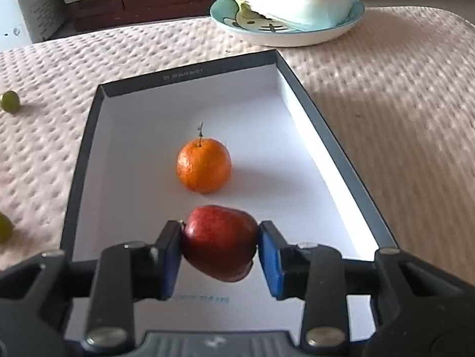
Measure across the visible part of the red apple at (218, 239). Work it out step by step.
Real size ≈ 2.5 cm
Endpoints: (210, 276), (227, 207)
Size in the image = √((227 − 210)² + (276 − 207)²) = 71 px
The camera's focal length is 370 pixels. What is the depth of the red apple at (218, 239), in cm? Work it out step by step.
Distance = focal length × real size / size in the image = 370 × 2.5 / 71 = 13.0 cm
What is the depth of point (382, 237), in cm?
17.6
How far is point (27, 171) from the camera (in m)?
0.318
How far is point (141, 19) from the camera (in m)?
1.846
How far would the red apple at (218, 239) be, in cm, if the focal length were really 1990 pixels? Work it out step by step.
Distance = focal length × real size / size in the image = 1990 × 2.5 / 71 = 70.1 cm
